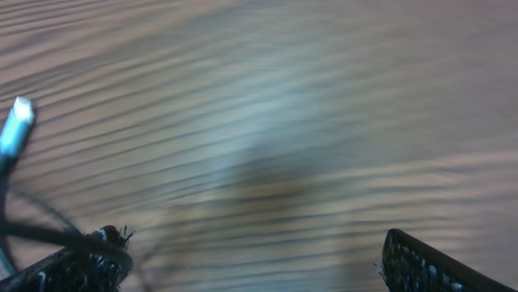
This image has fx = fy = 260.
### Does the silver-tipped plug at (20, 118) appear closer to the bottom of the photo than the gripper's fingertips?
no

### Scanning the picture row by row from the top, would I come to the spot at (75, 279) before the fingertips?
no

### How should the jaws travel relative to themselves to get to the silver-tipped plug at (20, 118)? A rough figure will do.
left by 0.14 m, up by 0.02 m and forward by 0.08 m

